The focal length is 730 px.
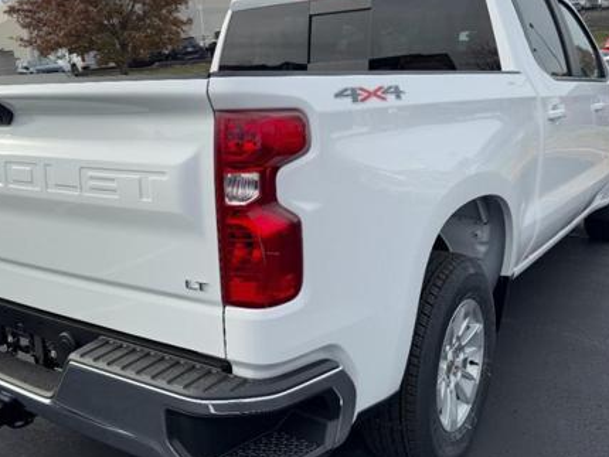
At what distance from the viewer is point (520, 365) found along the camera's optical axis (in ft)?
13.4

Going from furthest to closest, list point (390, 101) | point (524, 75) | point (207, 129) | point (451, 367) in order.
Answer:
point (524, 75) → point (451, 367) → point (390, 101) → point (207, 129)

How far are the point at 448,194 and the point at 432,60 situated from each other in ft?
5.14

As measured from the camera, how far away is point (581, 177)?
15.1 feet

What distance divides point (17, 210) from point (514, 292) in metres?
3.82

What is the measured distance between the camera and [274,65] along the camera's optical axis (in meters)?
4.44

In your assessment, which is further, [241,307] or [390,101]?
[390,101]

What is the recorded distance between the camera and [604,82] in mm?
5045

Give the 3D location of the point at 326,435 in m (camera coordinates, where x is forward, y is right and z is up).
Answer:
(2.17, 0.06, -0.62)

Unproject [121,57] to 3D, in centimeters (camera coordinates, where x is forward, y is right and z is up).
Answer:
(2376, -603, 564)

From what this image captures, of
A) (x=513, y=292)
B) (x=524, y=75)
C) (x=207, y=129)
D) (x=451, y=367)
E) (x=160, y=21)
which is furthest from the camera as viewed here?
(x=160, y=21)

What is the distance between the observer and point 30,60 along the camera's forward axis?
52207mm

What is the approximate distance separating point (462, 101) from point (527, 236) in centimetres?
119

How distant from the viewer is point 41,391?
7.85ft

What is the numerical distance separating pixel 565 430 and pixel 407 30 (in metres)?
2.22

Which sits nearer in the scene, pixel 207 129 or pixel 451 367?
pixel 207 129

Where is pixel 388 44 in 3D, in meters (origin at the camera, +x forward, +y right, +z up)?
(4.12, 0.47, 1.03)

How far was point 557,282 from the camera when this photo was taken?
5472 mm

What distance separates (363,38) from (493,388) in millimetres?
2049

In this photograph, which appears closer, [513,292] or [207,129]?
[207,129]

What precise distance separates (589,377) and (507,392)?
49 cm

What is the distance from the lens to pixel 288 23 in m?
4.42

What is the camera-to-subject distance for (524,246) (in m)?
3.81
